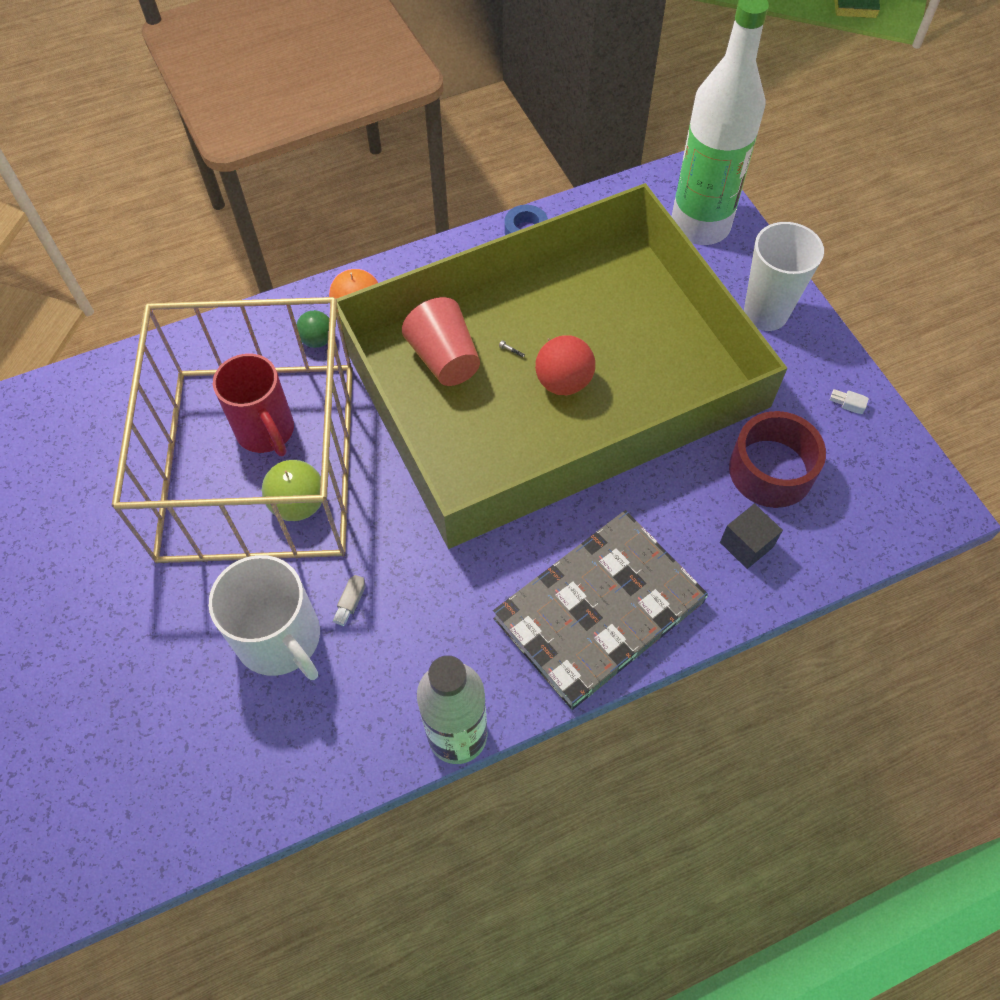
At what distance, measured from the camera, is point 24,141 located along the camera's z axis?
7.571 feet

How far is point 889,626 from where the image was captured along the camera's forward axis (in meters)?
1.728

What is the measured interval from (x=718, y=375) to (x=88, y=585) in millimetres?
720

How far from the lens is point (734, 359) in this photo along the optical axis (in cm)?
113.9

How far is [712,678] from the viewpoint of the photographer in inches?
66.40

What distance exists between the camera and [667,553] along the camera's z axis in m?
1.006

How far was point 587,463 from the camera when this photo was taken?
1017 mm

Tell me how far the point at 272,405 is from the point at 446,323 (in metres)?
0.209

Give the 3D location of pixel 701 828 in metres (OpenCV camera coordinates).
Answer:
(0.320, 0.521, 1.571)

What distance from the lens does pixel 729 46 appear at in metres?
1.021

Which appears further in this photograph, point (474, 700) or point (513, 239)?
point (513, 239)

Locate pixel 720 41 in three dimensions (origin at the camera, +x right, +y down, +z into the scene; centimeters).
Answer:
(54.7, -113.7, 245.6)

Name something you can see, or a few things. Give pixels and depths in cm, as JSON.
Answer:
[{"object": "cup", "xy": [775, 284], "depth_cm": 108.4}, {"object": "bottle", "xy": [722, 134], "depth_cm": 107.9}]

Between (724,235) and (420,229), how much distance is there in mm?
1079

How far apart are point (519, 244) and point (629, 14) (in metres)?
0.943

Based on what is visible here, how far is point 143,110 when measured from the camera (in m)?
2.354

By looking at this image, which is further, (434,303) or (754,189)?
(754,189)

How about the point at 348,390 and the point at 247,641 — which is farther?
the point at 348,390
